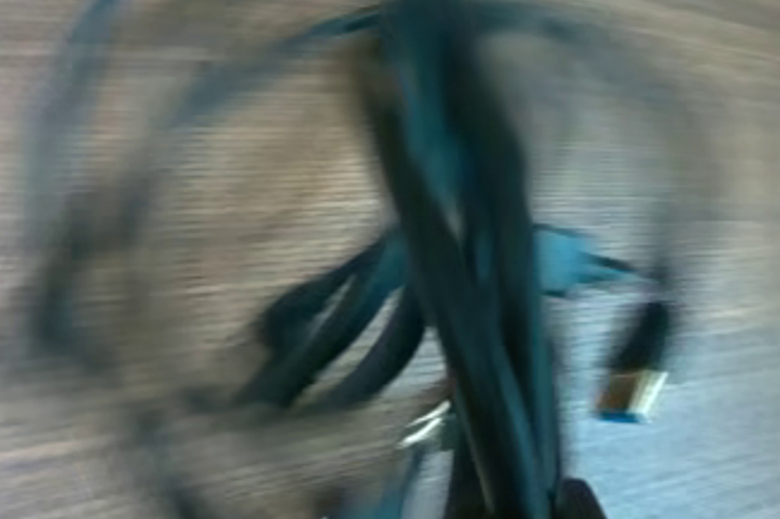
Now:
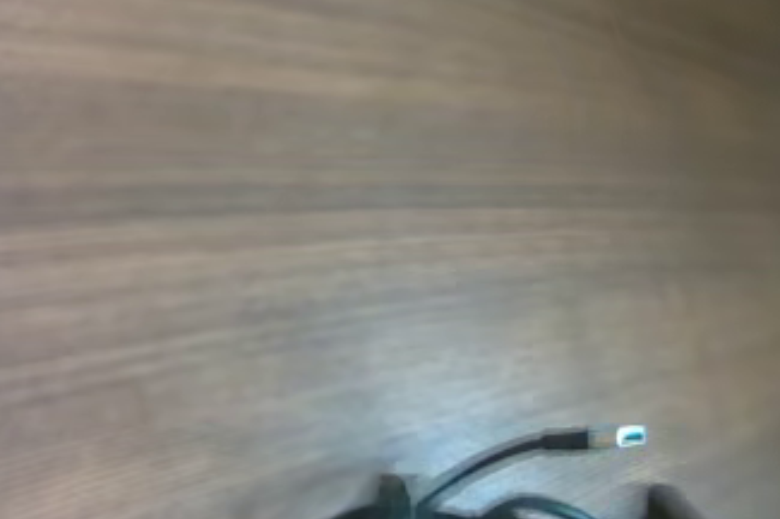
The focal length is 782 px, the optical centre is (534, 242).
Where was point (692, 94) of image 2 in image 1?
out of view
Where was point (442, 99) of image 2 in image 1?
out of view
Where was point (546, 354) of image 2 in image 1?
[740, 167]
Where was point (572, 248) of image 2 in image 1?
out of view
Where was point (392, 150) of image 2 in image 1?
out of view
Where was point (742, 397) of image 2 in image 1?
out of view
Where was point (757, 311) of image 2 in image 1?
out of view
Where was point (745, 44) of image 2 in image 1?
out of view
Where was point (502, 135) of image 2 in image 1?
out of view
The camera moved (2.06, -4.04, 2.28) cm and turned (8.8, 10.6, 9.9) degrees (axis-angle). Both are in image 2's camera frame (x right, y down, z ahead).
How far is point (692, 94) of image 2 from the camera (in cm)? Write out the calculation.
In image 1: out of view, so can't triangulate
Depth ≈ 56.3 cm
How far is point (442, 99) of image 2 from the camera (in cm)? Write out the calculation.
In image 1: out of view, so can't triangulate
Depth ≈ 38.1 cm
